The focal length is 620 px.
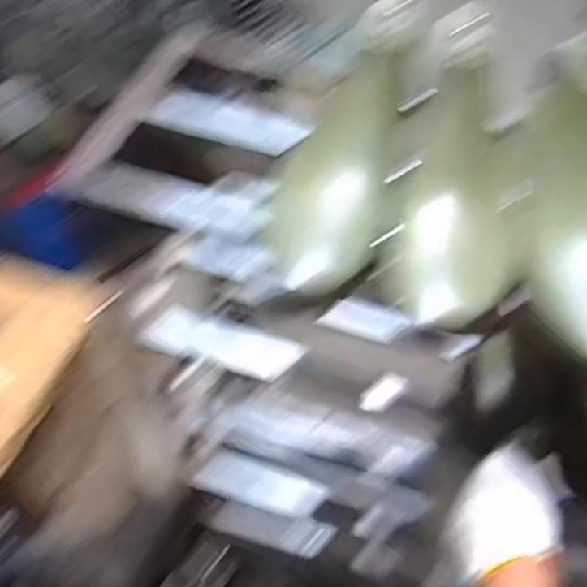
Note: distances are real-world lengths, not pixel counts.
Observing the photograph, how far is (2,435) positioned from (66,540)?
266 millimetres

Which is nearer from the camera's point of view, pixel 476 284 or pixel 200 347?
pixel 476 284

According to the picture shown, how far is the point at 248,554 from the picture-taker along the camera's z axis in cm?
125.4

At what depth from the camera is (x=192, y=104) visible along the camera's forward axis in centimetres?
56.2

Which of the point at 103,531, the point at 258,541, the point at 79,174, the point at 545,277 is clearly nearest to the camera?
the point at 545,277

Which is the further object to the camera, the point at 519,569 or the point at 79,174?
the point at 79,174

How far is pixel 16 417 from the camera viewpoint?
1.154 m

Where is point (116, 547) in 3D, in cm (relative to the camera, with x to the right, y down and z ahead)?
(-33.1, 48.2, 130.7)

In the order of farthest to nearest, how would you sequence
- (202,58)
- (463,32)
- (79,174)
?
(202,58) > (79,174) > (463,32)

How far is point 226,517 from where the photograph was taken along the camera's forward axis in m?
1.247

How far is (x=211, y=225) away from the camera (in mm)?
501

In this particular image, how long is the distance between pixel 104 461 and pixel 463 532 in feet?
3.289

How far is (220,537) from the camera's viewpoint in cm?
123.8

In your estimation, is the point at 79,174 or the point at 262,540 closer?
the point at 79,174

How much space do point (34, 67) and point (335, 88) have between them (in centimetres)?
121.4

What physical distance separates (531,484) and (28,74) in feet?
4.959

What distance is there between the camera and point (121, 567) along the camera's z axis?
1.295 meters

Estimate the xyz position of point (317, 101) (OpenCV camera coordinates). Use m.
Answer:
(0.025, -0.188, 0.594)

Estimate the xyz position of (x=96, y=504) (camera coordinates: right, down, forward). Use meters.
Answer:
(-0.372, 0.400, 1.306)

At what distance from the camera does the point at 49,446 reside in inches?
50.06

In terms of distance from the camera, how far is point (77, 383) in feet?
4.306

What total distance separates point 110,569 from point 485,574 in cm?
100.8

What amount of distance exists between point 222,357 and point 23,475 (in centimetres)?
75.0
